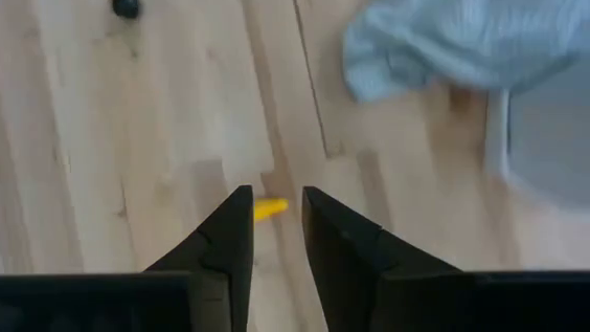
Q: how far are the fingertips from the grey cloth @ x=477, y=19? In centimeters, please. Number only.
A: 24.8
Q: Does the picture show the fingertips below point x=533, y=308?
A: no
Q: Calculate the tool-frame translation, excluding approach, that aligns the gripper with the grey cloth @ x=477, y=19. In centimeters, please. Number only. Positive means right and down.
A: 16.1, -5.3
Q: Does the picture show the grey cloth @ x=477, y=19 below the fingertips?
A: no
